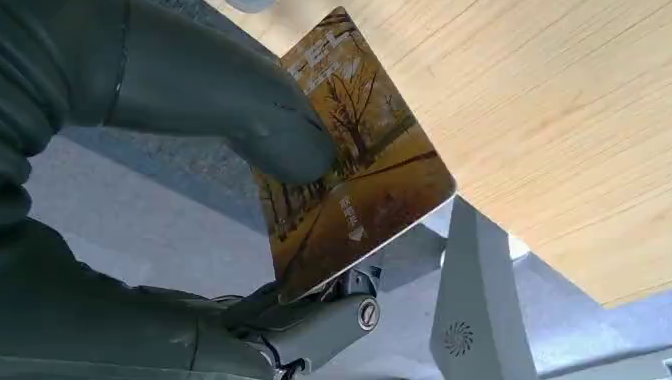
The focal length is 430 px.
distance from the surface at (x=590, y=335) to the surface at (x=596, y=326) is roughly 4.9 in
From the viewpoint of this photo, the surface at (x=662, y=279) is 15.2 in away.
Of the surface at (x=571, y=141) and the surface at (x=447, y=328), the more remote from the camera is the surface at (x=447, y=328).
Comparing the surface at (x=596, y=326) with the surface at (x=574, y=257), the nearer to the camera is the surface at (x=574, y=257).
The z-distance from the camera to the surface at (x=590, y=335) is 94.3 in.
